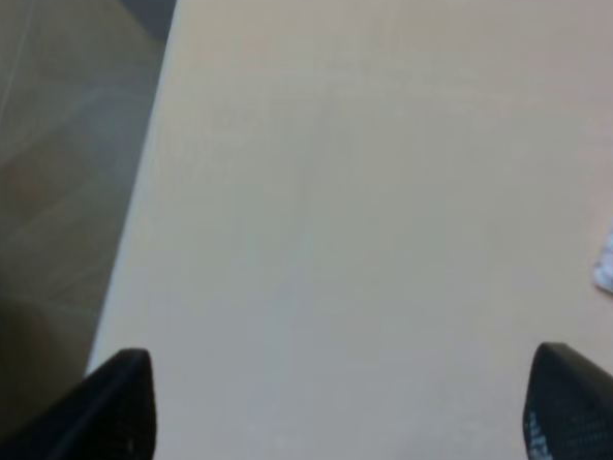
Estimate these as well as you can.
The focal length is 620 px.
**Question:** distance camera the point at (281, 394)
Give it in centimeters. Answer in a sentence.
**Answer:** From the lens, the point at (281, 394) is about 33.6 cm away.

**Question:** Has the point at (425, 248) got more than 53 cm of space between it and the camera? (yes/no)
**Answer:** No.

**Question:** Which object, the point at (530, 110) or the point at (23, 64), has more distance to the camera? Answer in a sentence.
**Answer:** Checking the point at (530, 110) against the point at (23, 64), the farther from the camera turns out to be the point at (23, 64).

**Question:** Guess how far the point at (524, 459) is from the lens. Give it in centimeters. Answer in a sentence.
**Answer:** The point at (524, 459) appears at a camera distance of 30.8 cm.

